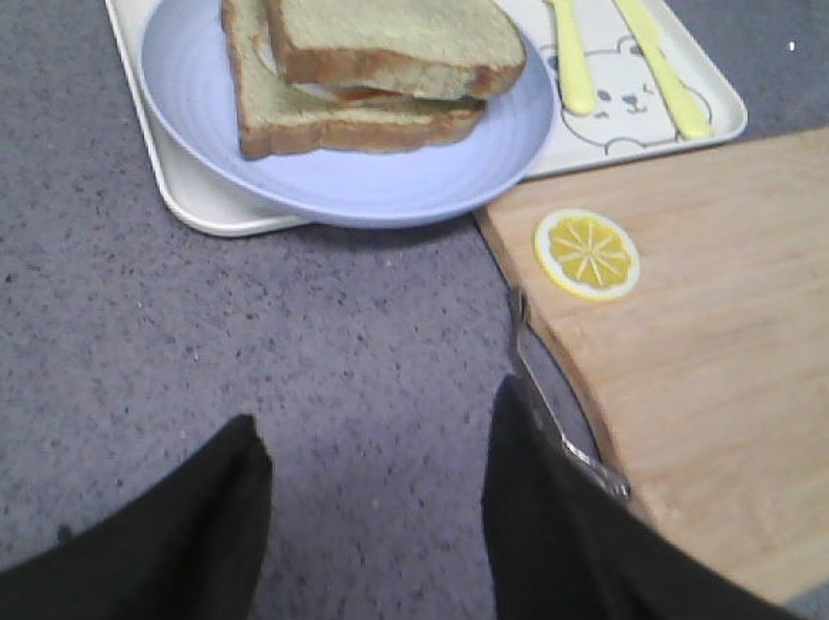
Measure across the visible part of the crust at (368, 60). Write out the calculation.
Physical size ≈ 12.2 cm
Opposite edges: (271, 37), (501, 92)
Size in the image = √((501 − 271)² + (92 − 37)²) = 236 px
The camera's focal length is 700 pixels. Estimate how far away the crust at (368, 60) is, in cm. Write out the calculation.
Depth = focal length × physical size ÷ size in the image = 700 × 12.2 ÷ 236 = 36.2 cm
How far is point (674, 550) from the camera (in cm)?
8.1
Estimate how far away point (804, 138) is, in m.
0.453
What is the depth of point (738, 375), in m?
0.348
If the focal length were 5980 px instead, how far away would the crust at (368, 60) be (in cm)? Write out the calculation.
Depth = focal length × physical size ÷ size in the image = 5980 × 12.2 ÷ 236 = 309.1 cm
